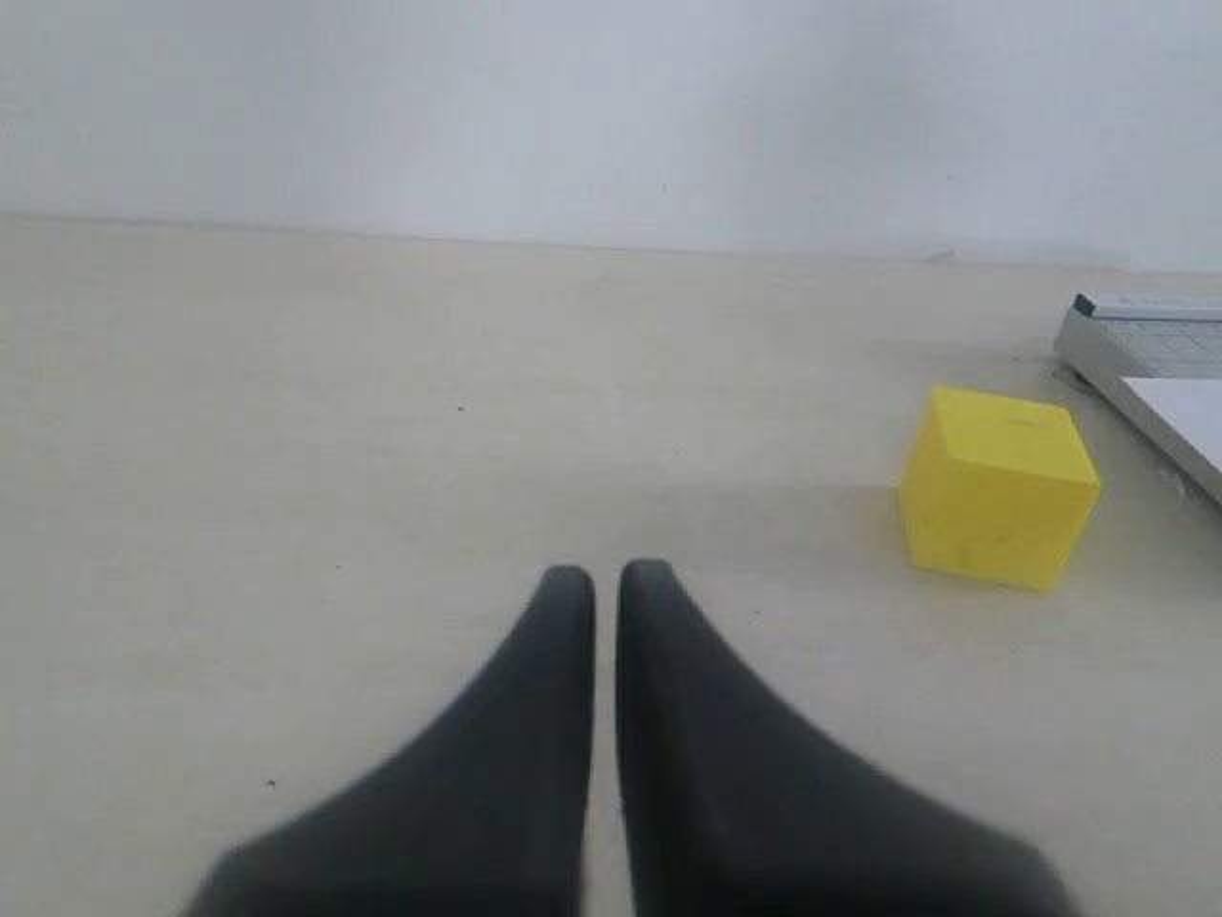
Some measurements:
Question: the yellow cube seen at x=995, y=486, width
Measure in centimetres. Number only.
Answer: 8.5

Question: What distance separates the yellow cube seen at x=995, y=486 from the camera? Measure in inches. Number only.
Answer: 15.3

